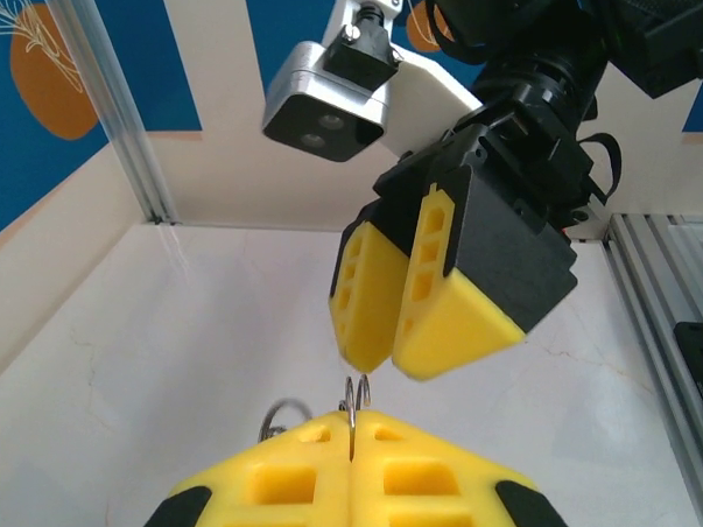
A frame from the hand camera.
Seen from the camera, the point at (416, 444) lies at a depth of 3.0 in.
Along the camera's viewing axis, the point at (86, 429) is 18.1 in out.
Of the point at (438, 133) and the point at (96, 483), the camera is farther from the point at (96, 483).
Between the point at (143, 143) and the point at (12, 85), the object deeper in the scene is the point at (143, 143).
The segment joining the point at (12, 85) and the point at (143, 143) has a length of 7.9 in.
